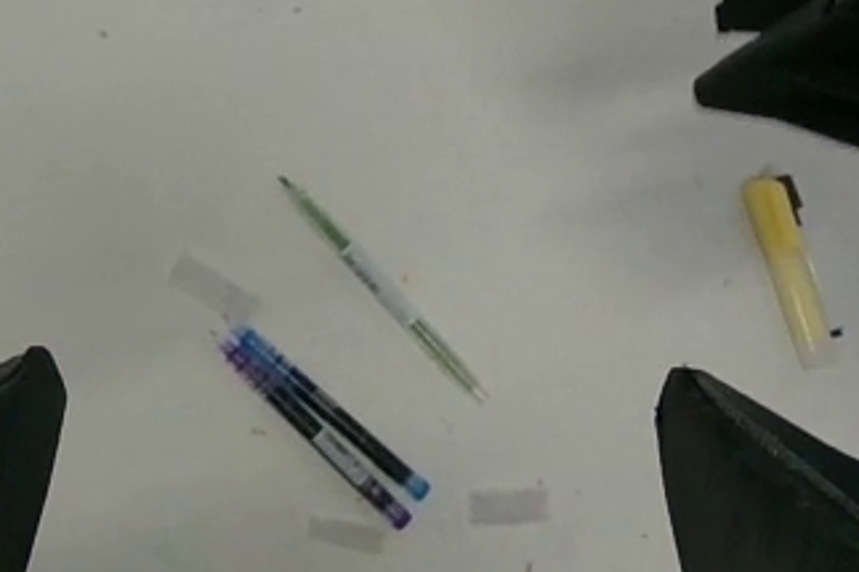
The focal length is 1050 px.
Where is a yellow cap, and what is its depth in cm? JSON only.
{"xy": [791, 264], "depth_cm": 62.5}
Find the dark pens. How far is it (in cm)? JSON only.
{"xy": [323, 434], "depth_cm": 46.5}
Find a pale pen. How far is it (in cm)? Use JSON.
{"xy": [384, 291], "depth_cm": 50.6}
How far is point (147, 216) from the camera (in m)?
0.463
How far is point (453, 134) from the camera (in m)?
0.552
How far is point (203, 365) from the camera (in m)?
0.455
